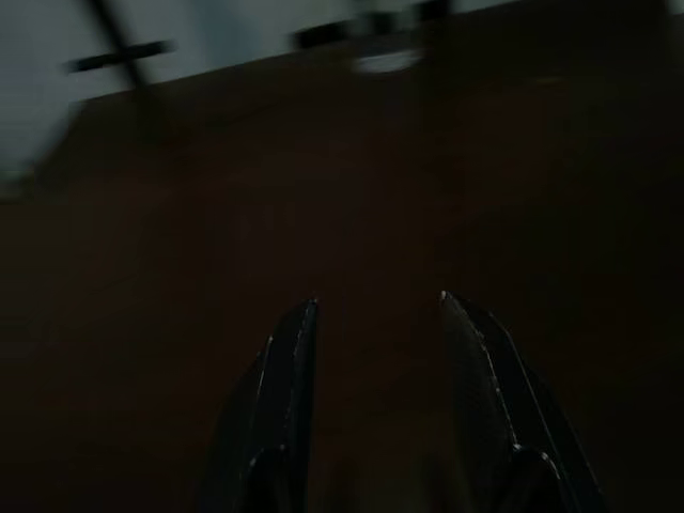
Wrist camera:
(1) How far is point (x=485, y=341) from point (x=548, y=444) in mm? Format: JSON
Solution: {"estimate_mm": 22}
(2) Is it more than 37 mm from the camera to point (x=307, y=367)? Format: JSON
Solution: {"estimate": true}
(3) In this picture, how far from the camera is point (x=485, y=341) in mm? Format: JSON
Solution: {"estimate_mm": 84}
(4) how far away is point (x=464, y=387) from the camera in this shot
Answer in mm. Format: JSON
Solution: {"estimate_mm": 86}
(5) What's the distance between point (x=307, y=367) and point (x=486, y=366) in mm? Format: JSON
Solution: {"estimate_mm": 33}
